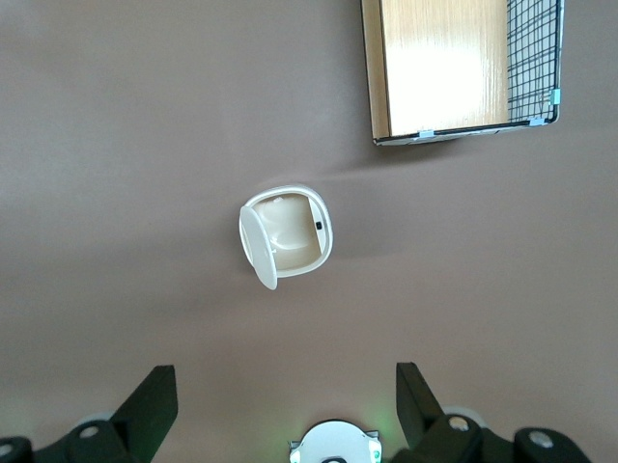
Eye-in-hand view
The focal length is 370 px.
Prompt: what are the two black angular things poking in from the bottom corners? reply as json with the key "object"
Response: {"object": "gripper fingers"}

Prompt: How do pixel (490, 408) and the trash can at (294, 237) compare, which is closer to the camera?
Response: trash can at (294, 237)

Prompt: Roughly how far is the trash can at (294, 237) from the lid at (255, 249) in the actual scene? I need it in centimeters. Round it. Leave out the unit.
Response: 12

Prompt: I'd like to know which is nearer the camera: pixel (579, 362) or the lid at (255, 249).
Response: lid at (255, 249)

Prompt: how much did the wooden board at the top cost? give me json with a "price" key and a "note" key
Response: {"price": null, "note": "can't tell the price from a photo"}

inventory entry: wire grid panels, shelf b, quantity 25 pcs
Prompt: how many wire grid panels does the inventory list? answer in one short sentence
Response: the inventory lists 25 pcs.

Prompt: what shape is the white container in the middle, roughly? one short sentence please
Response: it's a rounded, roughly oval shape.

